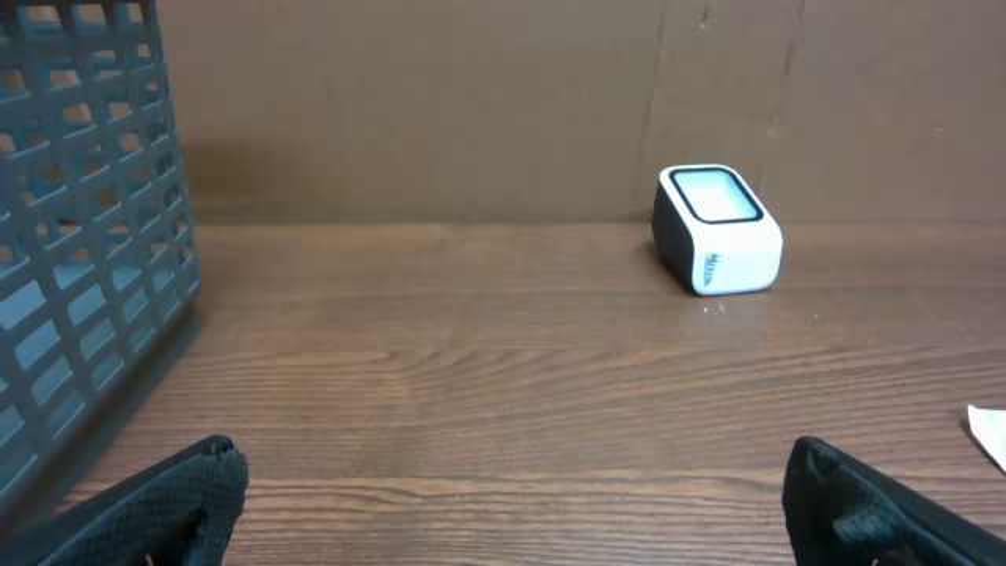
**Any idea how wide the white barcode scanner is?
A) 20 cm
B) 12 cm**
B

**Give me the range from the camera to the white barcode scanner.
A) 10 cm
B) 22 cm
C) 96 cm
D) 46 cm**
D

